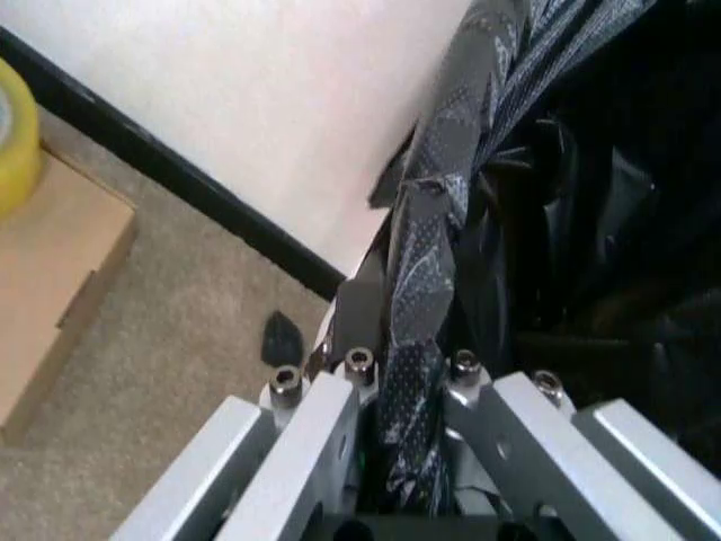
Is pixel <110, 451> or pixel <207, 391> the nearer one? Pixel <110, 451>.
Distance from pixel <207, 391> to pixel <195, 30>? 28.3 centimeters.
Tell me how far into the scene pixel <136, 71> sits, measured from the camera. 38.0 centimeters.
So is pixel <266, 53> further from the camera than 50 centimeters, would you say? No.
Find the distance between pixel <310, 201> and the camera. 45.1 centimeters.
